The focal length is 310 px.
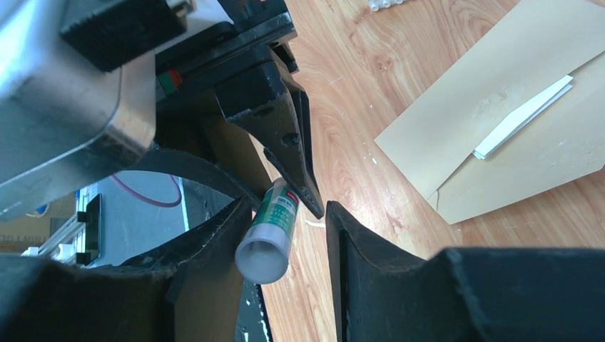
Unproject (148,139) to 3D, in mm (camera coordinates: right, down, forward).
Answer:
(-28, -6, 57)

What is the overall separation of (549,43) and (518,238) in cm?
18.3

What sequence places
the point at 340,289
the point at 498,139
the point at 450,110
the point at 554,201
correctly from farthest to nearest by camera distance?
the point at 450,110
the point at 498,139
the point at 554,201
the point at 340,289

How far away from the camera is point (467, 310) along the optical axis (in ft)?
0.098

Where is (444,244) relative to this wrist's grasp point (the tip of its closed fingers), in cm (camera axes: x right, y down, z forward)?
(14.6, 5.5, 14.5)

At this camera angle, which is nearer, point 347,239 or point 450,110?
point 347,239

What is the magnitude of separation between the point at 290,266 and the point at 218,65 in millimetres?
335

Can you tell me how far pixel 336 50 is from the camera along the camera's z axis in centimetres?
43.0

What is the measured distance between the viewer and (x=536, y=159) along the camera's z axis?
0.874 feet

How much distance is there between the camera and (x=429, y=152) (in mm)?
321

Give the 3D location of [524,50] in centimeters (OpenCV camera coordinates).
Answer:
(21.6, -11.5, 29.1)

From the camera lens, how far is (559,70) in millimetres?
271

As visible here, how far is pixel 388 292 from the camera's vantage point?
0.155ft

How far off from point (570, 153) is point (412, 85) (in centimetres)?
16.2

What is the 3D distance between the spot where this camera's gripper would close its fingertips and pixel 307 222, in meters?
0.249

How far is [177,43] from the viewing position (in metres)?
0.095

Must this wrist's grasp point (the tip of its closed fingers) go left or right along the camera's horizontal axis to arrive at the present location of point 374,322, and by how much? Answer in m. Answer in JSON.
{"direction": "right", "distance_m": 0.020}

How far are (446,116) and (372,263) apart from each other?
29.4 centimetres

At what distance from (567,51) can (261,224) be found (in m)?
0.323

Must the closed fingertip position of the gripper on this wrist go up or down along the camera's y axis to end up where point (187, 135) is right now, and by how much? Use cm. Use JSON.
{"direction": "up", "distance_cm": 3.2}

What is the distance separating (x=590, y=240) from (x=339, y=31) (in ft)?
1.188

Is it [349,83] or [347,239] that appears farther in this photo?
[349,83]

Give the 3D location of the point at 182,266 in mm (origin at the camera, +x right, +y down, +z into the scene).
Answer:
(-27, 22, 70)

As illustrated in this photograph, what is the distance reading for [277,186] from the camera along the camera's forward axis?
0.168 metres

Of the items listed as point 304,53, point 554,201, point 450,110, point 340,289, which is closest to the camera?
point 340,289

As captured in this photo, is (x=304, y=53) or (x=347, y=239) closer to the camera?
(x=347, y=239)

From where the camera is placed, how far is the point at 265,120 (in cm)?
11.2
